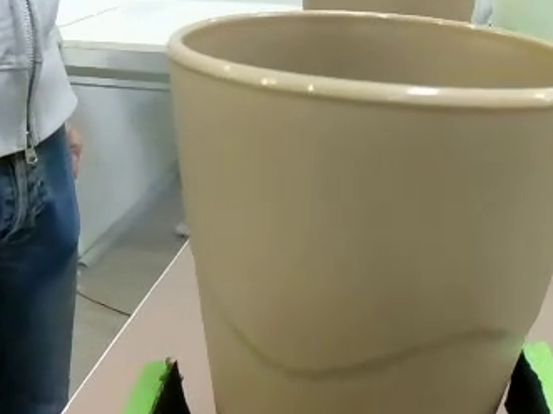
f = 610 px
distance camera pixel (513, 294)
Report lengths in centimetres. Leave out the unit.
8.7
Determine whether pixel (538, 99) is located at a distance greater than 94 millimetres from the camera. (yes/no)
no
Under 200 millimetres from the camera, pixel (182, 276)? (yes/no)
no
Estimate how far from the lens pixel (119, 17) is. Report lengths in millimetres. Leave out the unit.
1262
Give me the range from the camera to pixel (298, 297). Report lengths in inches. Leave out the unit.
3.4
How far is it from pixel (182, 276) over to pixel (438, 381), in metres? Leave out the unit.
0.246
